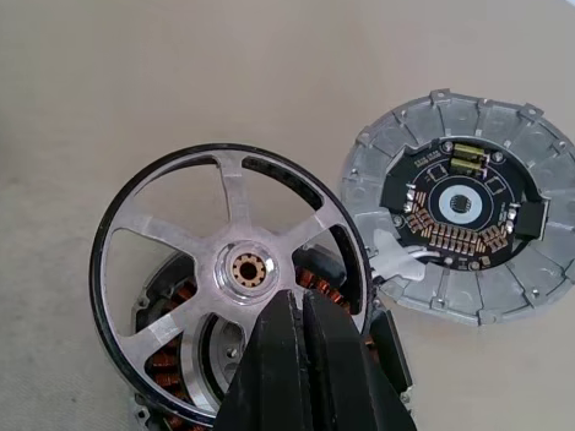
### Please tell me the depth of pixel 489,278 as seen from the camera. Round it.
7 inches

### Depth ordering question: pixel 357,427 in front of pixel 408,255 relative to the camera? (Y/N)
Y

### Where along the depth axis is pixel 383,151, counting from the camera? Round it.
8 inches

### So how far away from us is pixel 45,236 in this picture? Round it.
7 inches

